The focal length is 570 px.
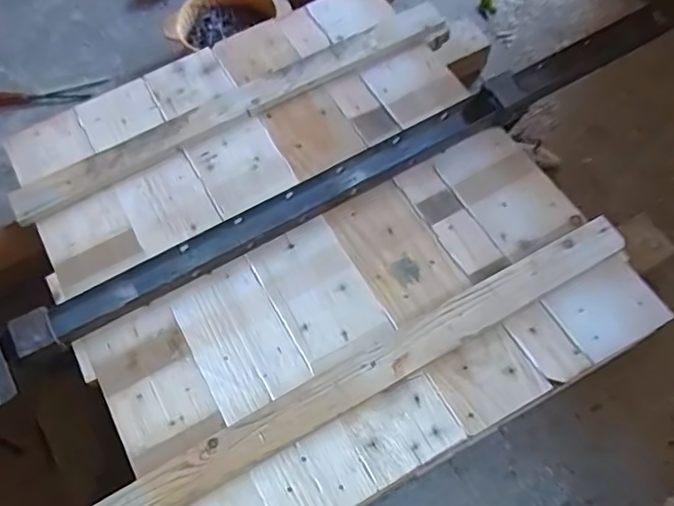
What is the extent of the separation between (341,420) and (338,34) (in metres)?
0.73

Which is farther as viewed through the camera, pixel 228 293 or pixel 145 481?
pixel 228 293

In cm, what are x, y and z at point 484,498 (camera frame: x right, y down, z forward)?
(22.8, 38.0, 87.3)

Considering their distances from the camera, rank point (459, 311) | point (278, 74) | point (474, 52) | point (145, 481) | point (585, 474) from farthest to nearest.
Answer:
point (474, 52), point (278, 74), point (585, 474), point (459, 311), point (145, 481)

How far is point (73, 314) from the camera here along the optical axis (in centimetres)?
81.1

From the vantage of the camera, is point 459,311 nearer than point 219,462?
No

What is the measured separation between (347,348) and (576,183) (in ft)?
2.11

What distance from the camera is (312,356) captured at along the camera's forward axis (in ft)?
2.61

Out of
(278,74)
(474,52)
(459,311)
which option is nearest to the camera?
(459,311)

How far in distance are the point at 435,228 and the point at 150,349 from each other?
0.46m

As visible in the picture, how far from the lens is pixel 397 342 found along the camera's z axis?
77.9cm

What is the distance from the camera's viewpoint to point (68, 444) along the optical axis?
971 mm

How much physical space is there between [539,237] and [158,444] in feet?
2.03

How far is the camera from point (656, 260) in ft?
3.23

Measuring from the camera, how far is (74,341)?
0.79 m

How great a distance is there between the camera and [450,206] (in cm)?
90.7

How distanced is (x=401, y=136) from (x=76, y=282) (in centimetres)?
56.1

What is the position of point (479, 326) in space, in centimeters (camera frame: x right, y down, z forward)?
(19.3, 10.2, 78.8)

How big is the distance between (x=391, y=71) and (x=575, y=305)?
1.671ft

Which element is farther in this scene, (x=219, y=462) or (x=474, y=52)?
(x=474, y=52)

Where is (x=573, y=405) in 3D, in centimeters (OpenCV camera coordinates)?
(37.9, 24.7, 93.0)

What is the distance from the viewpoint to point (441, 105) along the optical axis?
0.99 metres

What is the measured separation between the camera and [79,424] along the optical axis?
3.140 ft
